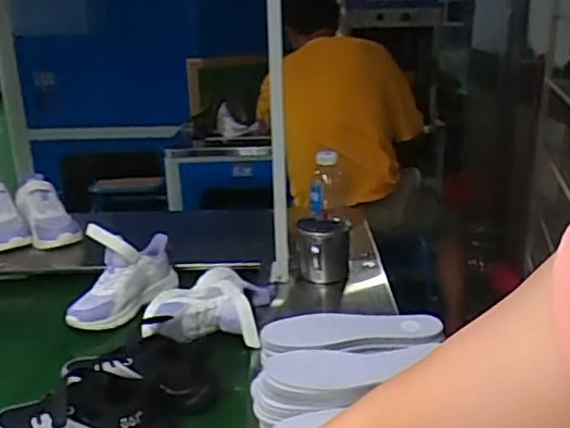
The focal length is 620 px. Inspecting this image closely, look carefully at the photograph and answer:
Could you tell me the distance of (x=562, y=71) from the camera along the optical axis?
215.9 centimetres

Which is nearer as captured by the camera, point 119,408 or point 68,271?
point 119,408

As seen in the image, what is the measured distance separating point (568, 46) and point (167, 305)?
1.827m

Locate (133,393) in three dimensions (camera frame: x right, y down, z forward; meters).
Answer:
(-0.189, 0.224, 0.774)

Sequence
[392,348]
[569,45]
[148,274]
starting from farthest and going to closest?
[569,45] → [148,274] → [392,348]

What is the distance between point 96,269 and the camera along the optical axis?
4.299 ft

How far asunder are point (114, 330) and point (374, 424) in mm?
839

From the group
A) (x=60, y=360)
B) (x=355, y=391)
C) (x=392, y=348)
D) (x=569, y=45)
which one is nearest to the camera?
(x=355, y=391)

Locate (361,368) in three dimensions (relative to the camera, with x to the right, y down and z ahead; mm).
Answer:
(95, 193, 768)

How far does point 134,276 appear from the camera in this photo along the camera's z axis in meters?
1.135

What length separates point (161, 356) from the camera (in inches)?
33.48

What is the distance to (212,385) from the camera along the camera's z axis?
2.874 feet

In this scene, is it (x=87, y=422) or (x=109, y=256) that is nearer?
(x=87, y=422)

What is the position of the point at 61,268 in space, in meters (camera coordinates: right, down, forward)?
(-0.470, 0.115, 1.315)

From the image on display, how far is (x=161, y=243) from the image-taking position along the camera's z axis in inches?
47.92

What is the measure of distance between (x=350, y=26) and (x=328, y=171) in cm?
168.3

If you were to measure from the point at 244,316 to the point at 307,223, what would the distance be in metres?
0.289

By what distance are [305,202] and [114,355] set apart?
4.568 feet

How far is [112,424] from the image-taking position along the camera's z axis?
0.746 meters

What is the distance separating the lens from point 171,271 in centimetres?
125.4

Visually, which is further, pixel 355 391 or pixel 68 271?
pixel 68 271

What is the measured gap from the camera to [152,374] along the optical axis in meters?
0.828

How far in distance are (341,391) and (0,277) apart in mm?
919
